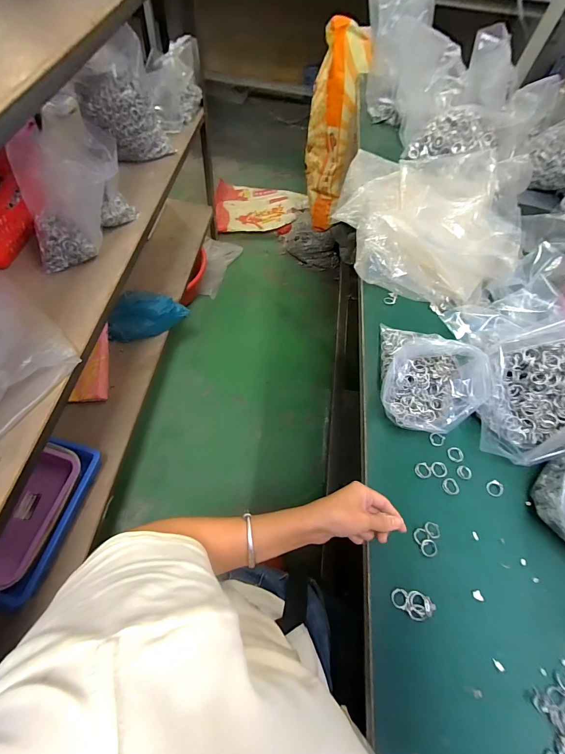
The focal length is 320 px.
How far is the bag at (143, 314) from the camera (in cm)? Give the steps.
Endpoints: (110, 315), (188, 315)
Actual size ≈ 27.1 cm
Apparent size = 188 − 110 = 78 px
Depth = focal length × actual size ÷ apparent size = 320 × 27.1 ÷ 78 = 111.2 cm
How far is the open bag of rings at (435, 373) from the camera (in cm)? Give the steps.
Endpoints: (381, 380), (491, 380)
Actual size ≈ 16.9 cm
Apparent size = 491 − 381 = 110 px
Depth = focal length × actual size ÷ apparent size = 320 × 16.9 ÷ 110 = 49.2 cm
